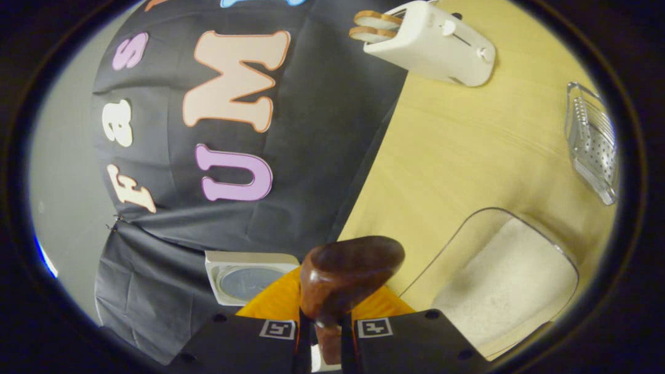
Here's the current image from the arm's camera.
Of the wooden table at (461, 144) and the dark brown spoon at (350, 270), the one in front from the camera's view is the dark brown spoon.
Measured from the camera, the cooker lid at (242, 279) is 386 mm away.
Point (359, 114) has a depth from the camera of 616 mm.
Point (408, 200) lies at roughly 424 mm from the camera.
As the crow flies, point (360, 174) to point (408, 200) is 352 mm.
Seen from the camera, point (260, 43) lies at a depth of 412 mm.
